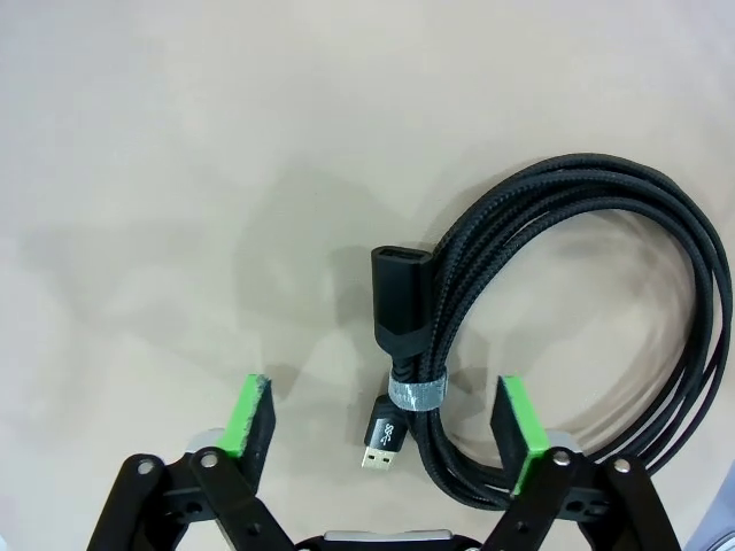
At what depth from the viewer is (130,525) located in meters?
0.07

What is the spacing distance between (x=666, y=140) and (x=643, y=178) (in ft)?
0.09

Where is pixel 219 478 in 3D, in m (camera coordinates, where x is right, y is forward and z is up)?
(-0.037, 0.089, -0.046)

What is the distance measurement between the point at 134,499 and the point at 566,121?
0.17m

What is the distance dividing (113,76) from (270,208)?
8.1cm

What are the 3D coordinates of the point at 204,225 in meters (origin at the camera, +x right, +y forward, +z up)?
(-0.057, 0.134, 0.022)

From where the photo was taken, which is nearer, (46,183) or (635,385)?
(46,183)

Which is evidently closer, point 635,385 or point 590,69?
point 590,69

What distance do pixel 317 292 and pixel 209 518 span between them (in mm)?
82

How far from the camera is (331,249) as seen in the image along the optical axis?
13.8 cm

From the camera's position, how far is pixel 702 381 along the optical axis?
14.5cm

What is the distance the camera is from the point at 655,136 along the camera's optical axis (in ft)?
0.41

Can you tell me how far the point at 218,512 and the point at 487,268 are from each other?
102 millimetres

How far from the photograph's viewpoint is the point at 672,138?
125 millimetres

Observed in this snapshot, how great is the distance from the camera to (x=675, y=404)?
0.15 meters

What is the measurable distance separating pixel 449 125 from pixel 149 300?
125 mm

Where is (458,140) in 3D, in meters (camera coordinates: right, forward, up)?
(0.029, 0.127, 0.048)

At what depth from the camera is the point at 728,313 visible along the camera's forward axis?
13.1 cm

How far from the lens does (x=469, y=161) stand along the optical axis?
12.9 cm

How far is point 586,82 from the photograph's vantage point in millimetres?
120

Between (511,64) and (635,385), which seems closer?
(511,64)
